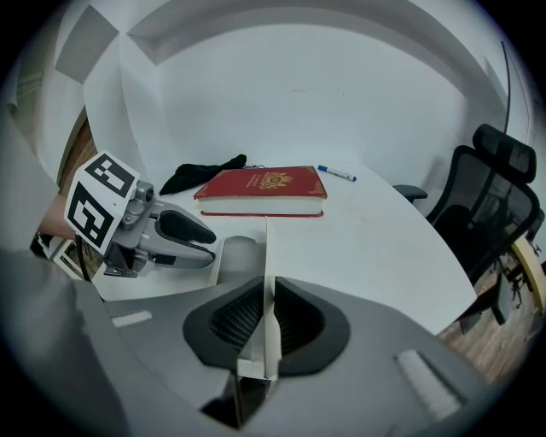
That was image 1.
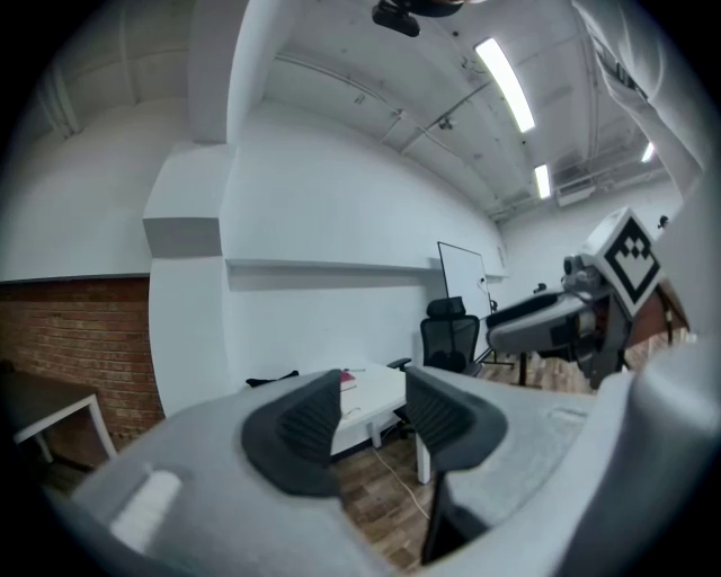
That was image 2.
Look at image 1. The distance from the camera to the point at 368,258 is 16.1 cm.
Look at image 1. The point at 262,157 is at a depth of 50.3 cm.
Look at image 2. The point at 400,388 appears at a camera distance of 69.5 cm.
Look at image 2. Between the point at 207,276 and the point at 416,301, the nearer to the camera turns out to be the point at 207,276.
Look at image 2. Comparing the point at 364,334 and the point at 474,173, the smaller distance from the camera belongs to the point at 364,334.
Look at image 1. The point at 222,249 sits 19.9 cm from the camera.
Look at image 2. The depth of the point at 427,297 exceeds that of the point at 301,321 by 67.4 cm.
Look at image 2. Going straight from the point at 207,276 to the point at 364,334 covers 102.9 cm.
